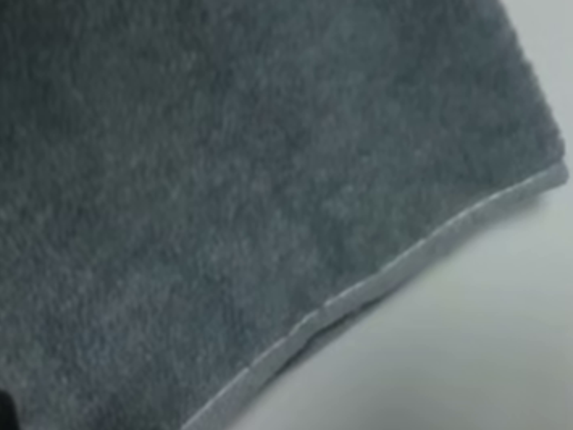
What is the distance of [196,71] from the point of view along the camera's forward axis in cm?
20.8

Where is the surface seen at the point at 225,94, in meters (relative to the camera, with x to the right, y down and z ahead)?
(-0.013, -0.026, 0.211)

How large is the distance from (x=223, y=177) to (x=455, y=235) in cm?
5.8

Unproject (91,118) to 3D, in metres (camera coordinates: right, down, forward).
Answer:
(-0.039, -0.019, 0.203)

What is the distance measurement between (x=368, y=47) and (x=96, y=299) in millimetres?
81

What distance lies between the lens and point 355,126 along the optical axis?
221 mm

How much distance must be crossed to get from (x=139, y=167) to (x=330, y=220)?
0.045 meters

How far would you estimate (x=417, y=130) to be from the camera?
0.227m

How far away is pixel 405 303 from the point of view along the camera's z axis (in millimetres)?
250

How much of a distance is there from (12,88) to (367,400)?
0.116m

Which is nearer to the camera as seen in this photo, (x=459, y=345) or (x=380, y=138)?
(x=380, y=138)

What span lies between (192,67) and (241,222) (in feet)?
0.117

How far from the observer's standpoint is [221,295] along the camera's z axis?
220 mm

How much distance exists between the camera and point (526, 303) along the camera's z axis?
0.870 feet

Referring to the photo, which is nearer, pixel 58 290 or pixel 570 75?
pixel 58 290

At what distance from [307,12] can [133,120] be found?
0.044 m

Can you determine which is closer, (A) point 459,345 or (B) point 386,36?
(B) point 386,36

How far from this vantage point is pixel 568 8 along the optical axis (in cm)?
25.1

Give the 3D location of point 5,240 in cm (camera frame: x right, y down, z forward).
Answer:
(-5.5, 0.5, 20.1)

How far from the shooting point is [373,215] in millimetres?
226

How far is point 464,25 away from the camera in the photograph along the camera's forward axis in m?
0.219
